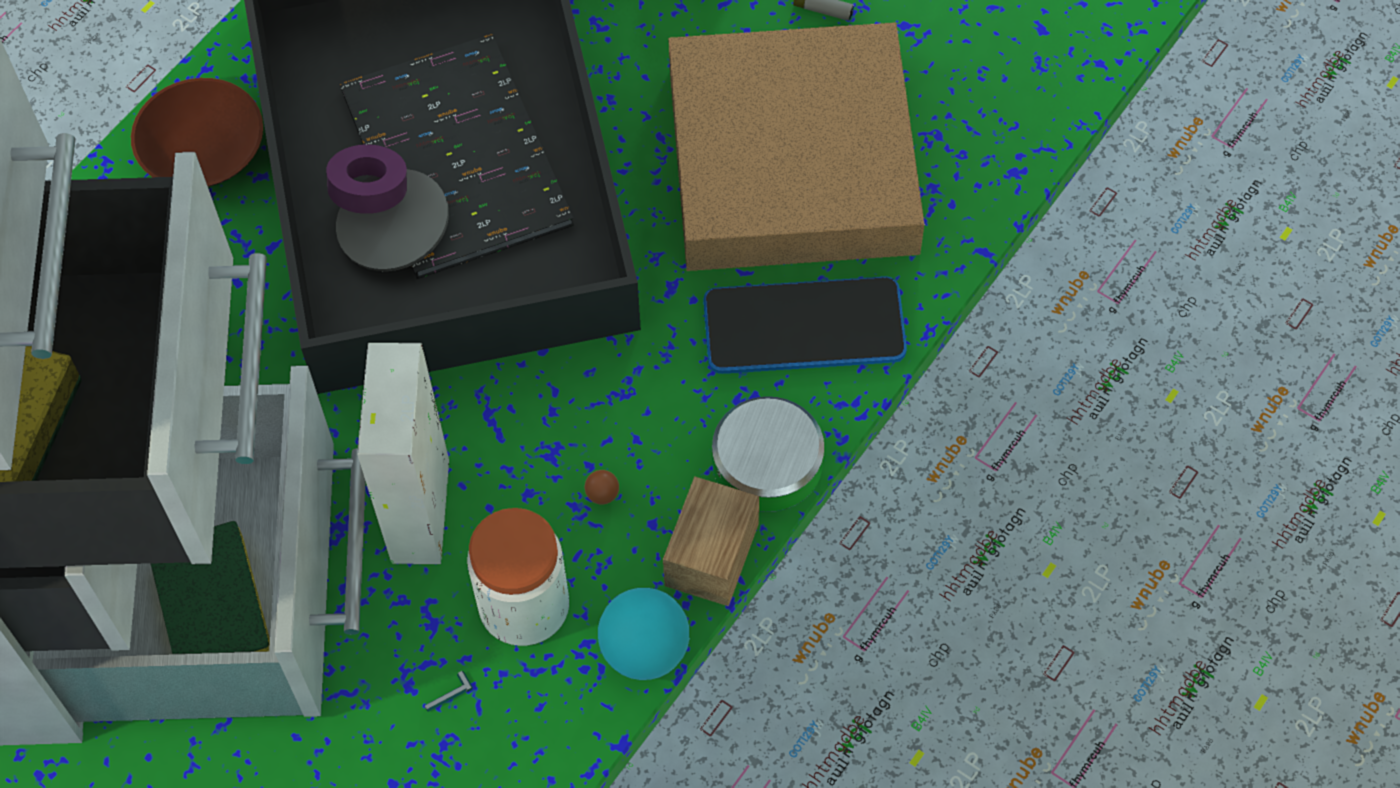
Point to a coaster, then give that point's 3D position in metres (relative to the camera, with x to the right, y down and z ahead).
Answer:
(396, 227), at (-0.244, -0.134, 1.905)

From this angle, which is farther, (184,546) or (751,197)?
(751,197)

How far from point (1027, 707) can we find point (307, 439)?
1.195 meters

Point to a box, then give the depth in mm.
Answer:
(404, 452), 1625 mm

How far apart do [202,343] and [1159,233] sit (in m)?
1.720

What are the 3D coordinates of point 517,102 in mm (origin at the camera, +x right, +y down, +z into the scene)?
(-151, -242, 1968)

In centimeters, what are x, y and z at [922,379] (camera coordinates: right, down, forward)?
(26.7, -1.7, 285.0)

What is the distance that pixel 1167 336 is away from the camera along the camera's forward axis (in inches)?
113.13

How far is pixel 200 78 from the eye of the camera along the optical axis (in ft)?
6.446

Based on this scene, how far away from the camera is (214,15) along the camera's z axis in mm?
3110

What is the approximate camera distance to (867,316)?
6.158 ft

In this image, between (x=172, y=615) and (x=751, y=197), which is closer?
(x=172, y=615)

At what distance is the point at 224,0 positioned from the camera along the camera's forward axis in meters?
3.121

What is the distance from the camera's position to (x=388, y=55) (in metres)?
2.005

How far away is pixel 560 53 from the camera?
2004 mm

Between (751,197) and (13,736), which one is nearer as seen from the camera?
(13,736)

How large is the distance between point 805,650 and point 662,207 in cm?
88.8

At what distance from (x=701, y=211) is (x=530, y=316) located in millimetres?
165

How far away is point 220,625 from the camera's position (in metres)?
1.730
